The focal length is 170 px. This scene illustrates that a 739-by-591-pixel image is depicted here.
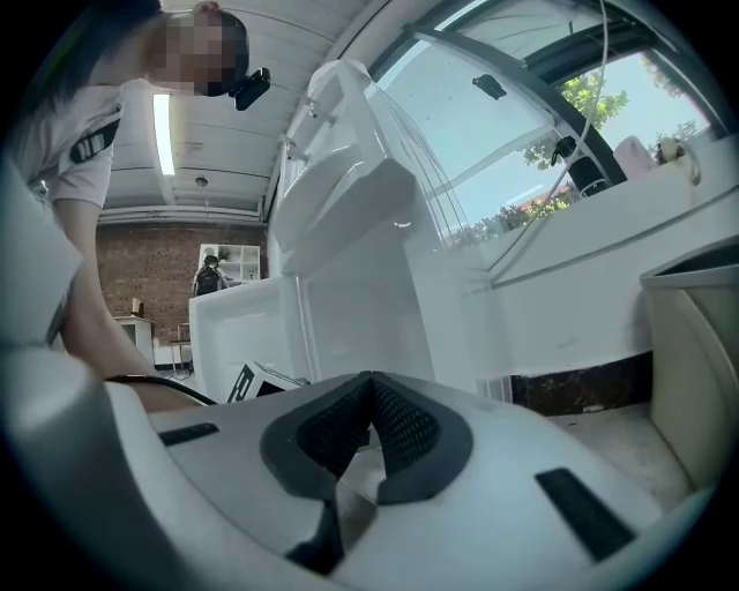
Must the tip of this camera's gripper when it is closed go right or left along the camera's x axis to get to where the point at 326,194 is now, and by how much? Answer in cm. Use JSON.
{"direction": "left", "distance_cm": 4.4}

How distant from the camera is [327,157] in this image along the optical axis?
0.159 m

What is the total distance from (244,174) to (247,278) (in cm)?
182.0

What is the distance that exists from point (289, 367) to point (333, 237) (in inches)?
11.49

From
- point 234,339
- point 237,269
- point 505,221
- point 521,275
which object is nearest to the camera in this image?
point 521,275

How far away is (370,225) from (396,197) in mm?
50

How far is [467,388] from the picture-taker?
123mm

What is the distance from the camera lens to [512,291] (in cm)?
28.2

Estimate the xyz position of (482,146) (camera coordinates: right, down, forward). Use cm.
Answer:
(49.0, -63.9, 55.9)

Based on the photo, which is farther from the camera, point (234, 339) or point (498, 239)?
point (234, 339)

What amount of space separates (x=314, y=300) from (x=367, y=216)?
8.57 inches

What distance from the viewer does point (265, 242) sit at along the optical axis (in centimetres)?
319.1

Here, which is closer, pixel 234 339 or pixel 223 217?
pixel 234 339

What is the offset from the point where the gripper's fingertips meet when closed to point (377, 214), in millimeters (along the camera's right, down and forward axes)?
(13, -138, 79)

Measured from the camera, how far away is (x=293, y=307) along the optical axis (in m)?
0.326

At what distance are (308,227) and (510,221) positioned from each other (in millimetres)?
716

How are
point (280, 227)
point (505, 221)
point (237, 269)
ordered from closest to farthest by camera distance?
point (280, 227) → point (505, 221) → point (237, 269)

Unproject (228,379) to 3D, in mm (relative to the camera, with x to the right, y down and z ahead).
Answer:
(-358, 223, 333)

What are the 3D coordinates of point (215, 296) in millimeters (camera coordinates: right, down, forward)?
(-370, 15, 331)

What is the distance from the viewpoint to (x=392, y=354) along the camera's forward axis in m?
0.391

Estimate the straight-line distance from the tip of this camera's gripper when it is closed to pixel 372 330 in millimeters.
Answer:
294

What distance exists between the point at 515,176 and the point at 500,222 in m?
0.201

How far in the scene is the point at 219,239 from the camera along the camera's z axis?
8.569 feet

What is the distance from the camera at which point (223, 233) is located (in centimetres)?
268.0

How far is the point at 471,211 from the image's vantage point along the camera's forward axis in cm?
65.2

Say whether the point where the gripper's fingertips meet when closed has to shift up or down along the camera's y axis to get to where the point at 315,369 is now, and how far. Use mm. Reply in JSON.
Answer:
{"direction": "down", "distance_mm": 103}

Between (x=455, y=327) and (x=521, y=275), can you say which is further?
(x=521, y=275)
